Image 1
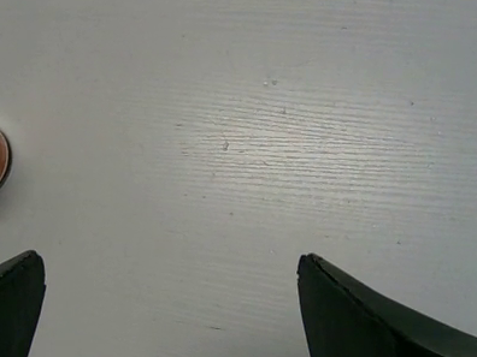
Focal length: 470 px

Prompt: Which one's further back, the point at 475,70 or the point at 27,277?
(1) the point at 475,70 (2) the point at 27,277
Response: 1

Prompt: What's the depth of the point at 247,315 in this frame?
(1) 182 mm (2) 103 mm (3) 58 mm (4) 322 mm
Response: 4

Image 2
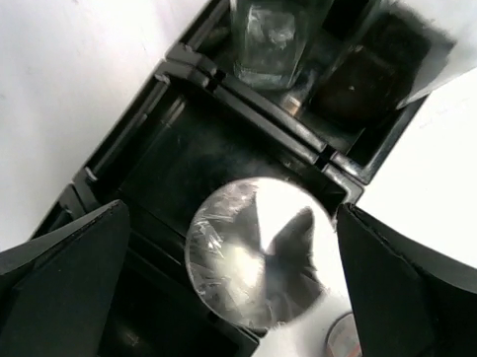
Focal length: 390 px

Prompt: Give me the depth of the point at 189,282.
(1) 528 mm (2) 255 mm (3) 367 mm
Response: 2

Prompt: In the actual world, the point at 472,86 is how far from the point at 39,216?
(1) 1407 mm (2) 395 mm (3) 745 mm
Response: 2

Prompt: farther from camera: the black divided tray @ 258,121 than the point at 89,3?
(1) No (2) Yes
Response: 1

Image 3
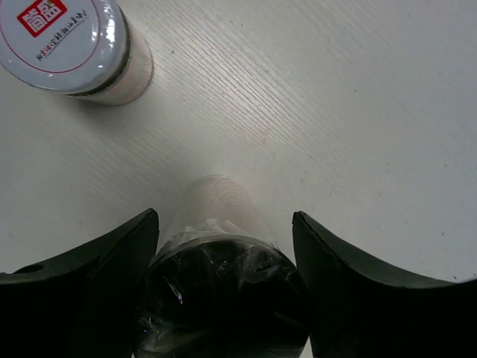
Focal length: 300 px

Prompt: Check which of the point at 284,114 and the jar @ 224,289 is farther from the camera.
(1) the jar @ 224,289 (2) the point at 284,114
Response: 2

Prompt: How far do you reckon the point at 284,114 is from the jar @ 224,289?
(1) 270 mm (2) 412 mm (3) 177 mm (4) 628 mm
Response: 3

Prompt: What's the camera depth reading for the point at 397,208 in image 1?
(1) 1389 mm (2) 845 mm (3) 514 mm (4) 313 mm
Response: 4

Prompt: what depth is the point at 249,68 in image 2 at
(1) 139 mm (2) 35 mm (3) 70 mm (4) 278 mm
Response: 4

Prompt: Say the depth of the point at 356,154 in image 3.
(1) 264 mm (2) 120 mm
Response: 1

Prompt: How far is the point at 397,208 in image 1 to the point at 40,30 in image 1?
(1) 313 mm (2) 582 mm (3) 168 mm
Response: 1

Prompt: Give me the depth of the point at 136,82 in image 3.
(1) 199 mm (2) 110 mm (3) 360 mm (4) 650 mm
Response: 1

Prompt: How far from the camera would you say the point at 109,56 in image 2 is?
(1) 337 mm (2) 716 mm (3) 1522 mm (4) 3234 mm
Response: 1

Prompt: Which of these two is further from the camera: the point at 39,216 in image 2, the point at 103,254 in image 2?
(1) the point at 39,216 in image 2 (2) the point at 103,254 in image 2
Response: 1

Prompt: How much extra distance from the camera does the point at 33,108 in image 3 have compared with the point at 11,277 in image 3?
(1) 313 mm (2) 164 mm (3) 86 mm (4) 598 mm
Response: 2

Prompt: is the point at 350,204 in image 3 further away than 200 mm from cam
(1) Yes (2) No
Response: 1

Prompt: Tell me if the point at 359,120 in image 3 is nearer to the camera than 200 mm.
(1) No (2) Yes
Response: 1

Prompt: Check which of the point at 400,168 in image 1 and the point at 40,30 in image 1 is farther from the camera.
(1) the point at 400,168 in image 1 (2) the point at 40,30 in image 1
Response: 2

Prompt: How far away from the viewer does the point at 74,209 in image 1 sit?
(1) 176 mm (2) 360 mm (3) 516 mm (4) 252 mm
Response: 2

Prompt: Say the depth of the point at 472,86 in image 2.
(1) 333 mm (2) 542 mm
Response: 1

